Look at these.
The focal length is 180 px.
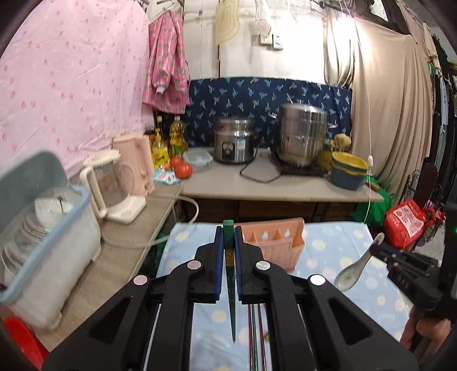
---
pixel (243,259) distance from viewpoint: 83 millimetres
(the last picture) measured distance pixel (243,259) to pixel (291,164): 891 millimetres
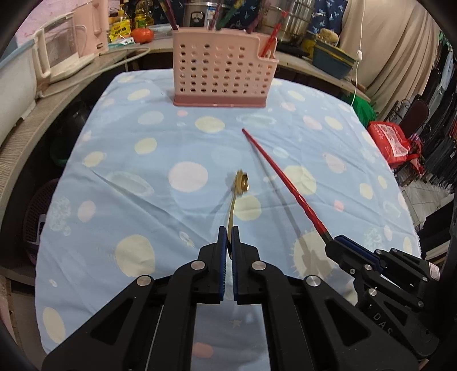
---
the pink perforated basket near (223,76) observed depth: 256 millimetres
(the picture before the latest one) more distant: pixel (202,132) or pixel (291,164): pixel (202,132)
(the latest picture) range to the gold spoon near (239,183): 206 millimetres
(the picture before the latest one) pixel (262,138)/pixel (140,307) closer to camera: pixel (140,307)
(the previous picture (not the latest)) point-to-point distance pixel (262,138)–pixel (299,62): 673 millimetres
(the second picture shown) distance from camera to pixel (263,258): 167 millimetres
